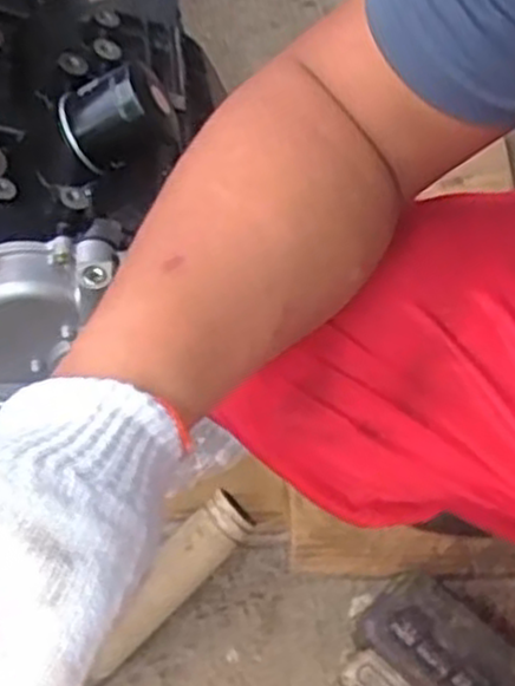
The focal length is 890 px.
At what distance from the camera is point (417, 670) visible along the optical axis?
0.655 metres

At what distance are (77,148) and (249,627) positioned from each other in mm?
411

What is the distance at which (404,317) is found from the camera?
0.428m

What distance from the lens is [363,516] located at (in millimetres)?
483

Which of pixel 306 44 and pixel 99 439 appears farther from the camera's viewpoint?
pixel 306 44

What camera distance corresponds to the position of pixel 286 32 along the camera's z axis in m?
1.181

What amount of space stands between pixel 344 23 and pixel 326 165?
6.8cm

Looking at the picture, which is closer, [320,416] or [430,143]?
[430,143]

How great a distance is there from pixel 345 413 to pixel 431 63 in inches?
6.76

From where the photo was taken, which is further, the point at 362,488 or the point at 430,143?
the point at 362,488

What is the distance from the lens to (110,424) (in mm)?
271

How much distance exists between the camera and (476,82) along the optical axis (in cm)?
33.8

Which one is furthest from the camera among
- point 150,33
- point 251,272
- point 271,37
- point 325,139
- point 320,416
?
point 271,37

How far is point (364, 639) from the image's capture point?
683 mm

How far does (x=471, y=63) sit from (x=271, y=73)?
9.9 cm

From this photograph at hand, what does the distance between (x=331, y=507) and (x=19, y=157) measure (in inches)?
15.08

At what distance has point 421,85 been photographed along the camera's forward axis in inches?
13.93

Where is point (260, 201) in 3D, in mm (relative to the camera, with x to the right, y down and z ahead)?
(1, -56, 352)

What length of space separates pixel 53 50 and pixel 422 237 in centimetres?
46.4

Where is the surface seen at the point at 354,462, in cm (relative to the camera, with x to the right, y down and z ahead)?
(4.9, 6.0, 45.7)

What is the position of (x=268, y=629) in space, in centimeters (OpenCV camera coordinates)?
(0.9, 23.6, 74.1)

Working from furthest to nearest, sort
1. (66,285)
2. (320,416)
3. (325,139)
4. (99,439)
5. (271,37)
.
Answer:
(271,37), (66,285), (320,416), (325,139), (99,439)

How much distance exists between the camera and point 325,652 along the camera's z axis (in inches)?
28.83
